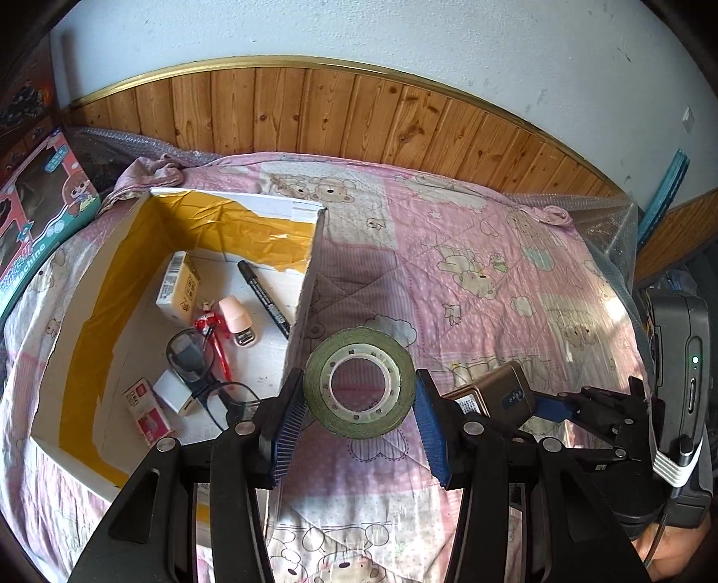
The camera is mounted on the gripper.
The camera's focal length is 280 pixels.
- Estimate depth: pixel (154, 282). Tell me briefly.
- The depth at pixel (154, 282) is 295 mm.
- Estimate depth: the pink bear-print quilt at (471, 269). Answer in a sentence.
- The depth at the pink bear-print quilt at (471, 269) is 442 mm.
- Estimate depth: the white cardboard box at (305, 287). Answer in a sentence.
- The depth at the white cardboard box at (305, 287) is 220 mm.
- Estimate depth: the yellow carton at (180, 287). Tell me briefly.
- The depth at the yellow carton at (180, 287) is 262 mm.
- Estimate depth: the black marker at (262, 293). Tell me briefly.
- The depth at the black marker at (262, 293) is 319 mm.
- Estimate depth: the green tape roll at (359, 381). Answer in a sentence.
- The depth at the green tape roll at (359, 381) is 299 mm.
